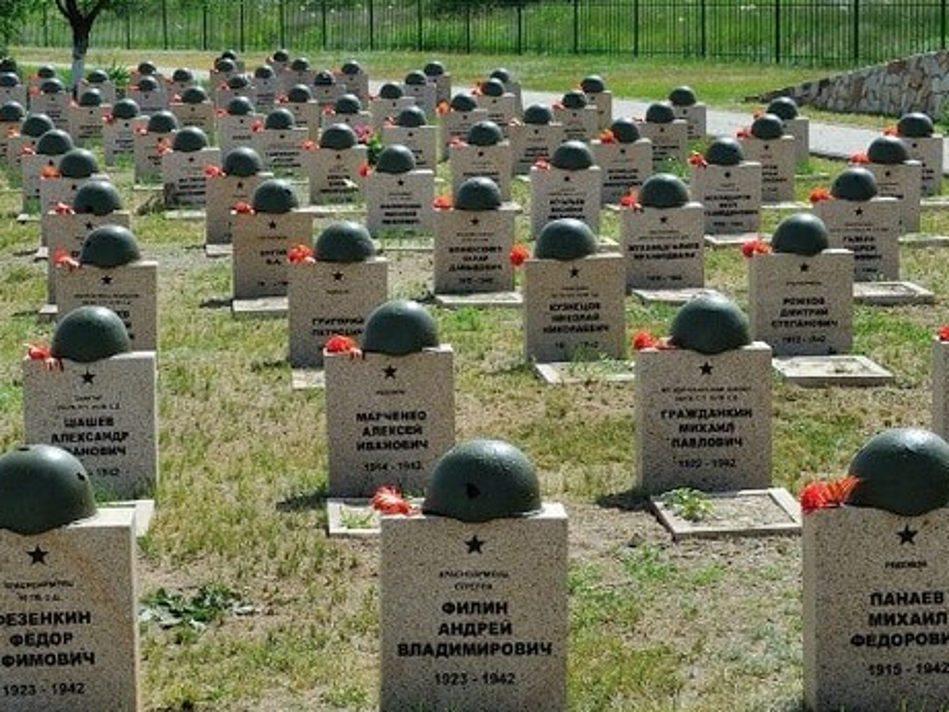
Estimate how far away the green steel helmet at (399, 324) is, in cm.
1170.3
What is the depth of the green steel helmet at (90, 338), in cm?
1182.0
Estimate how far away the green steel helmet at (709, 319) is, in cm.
1179.7
